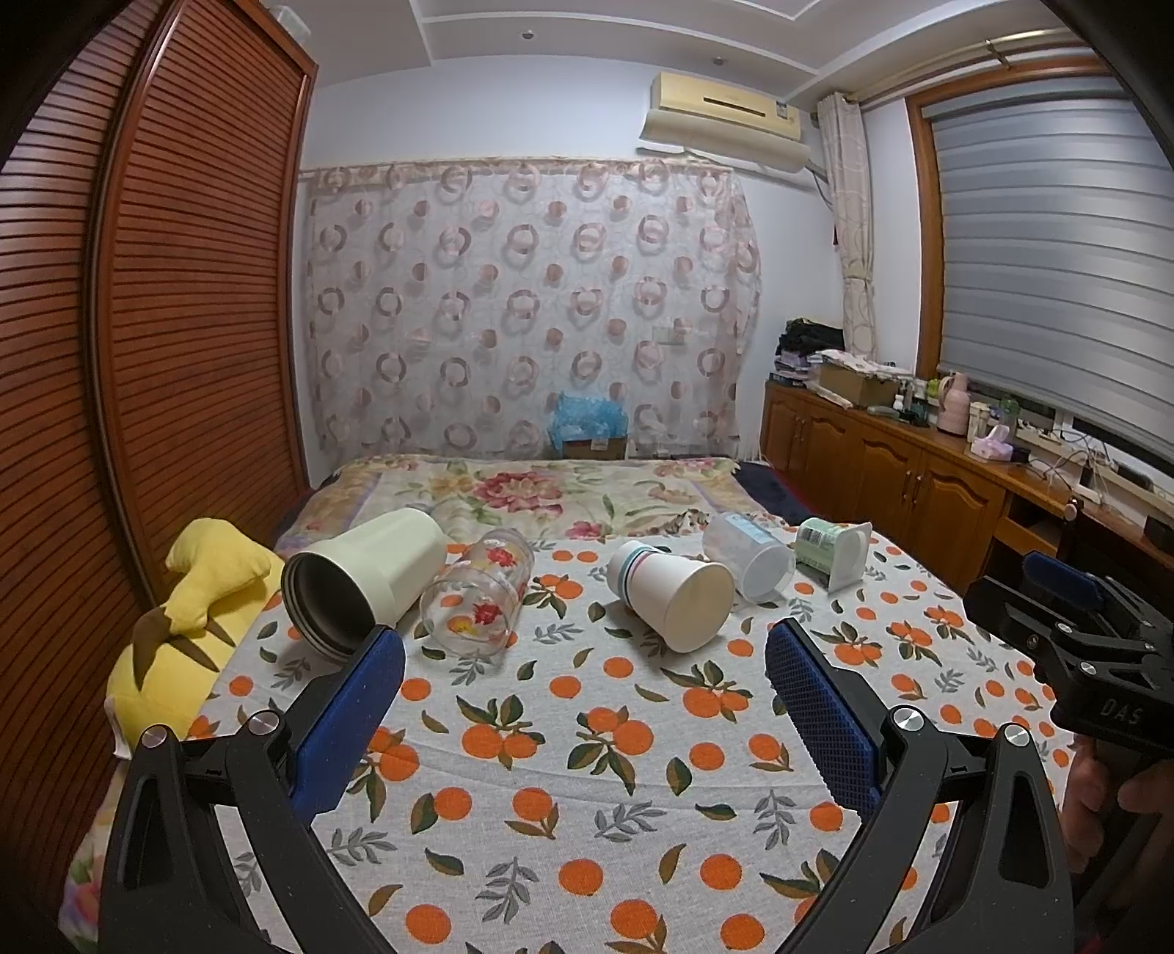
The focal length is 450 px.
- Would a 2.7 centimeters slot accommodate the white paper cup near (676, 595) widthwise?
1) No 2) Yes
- 1)
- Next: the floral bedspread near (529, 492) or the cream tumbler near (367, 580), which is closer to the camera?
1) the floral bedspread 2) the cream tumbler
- 2)
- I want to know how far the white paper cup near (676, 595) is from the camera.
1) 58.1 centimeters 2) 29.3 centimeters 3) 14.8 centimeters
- 2)
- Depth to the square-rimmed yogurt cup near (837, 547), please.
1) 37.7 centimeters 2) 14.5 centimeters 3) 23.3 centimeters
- 1)
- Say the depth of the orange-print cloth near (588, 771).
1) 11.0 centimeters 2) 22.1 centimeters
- 2)
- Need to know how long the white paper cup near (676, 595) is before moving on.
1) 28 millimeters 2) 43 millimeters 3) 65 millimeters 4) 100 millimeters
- 4)
